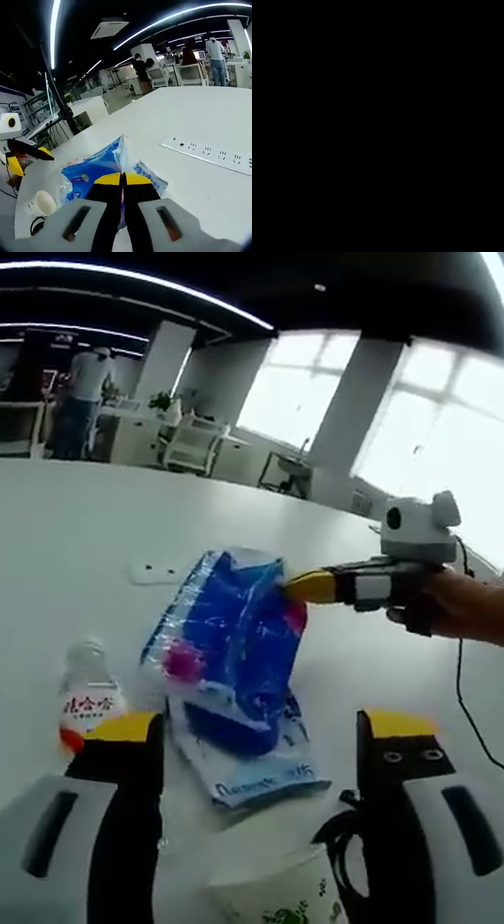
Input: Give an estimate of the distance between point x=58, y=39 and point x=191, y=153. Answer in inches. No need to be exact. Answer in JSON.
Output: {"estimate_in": 141}
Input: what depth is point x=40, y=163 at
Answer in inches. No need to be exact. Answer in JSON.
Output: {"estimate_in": 16}
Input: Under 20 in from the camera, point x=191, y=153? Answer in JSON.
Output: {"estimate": true}
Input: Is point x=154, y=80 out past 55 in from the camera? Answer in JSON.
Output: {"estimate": true}
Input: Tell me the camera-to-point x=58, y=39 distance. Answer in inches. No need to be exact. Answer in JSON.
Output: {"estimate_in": 76}
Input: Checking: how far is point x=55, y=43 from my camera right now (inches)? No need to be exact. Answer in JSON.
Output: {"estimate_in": 78}
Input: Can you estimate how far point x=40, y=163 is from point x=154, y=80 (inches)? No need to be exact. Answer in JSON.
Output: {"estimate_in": 113}
